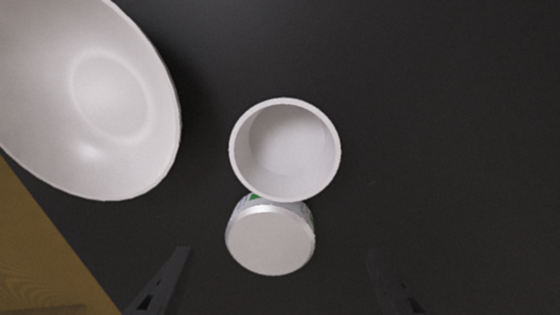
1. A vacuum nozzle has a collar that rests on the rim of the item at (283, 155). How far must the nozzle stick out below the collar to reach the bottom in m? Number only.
0.033
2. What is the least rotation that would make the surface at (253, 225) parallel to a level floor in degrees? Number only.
0
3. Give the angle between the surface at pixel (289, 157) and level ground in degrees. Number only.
0
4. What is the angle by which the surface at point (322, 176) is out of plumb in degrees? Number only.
8
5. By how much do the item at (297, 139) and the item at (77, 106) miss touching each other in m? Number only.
0.036
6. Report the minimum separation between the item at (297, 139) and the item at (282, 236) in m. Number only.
0.009
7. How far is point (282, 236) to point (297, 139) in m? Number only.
0.089
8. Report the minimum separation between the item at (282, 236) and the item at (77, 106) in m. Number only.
0.067
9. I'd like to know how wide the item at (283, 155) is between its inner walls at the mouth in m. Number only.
0.077
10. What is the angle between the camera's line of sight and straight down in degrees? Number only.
24
